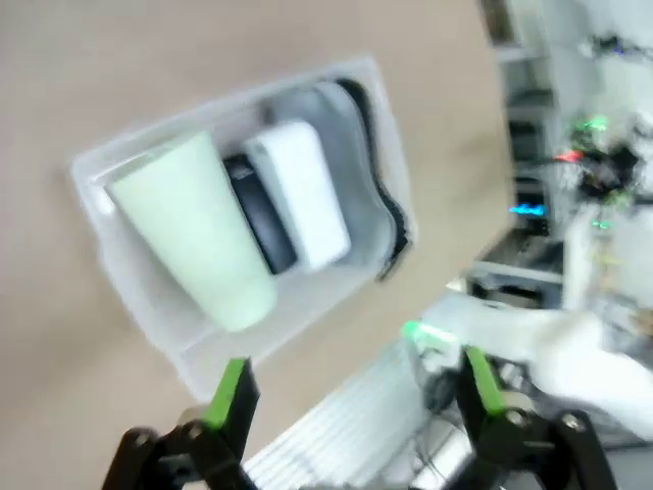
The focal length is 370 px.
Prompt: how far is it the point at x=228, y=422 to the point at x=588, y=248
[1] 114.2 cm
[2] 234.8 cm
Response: [2] 234.8 cm

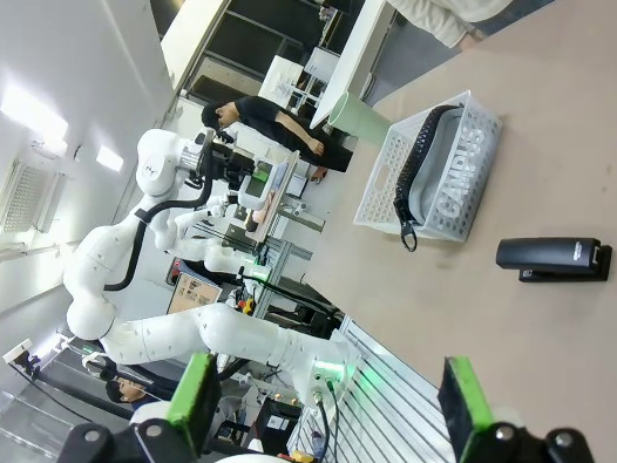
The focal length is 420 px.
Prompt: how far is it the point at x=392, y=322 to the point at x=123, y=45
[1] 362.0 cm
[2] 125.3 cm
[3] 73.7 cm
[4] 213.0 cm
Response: [1] 362.0 cm

